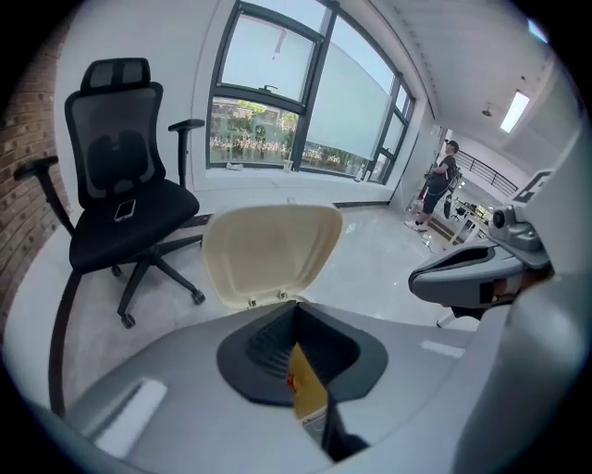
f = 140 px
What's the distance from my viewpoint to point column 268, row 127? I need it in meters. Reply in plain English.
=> Close to 1.140 m.
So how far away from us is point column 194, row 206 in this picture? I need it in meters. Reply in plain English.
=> 0.463 m or so.
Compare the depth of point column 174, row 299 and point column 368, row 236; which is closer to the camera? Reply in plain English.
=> I'd say point column 174, row 299.
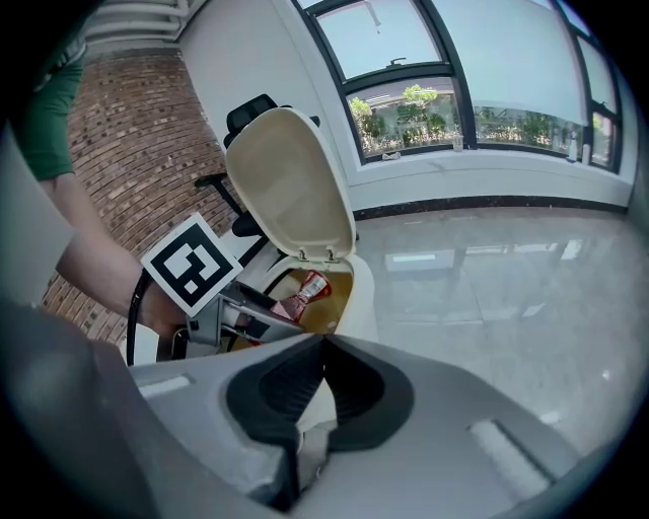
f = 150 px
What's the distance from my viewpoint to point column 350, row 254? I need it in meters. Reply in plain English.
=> Close to 0.244 m.
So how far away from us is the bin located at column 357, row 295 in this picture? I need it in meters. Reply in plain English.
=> 0.191 m or so.
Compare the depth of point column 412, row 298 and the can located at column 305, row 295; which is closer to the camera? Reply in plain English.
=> I'd say the can located at column 305, row 295.
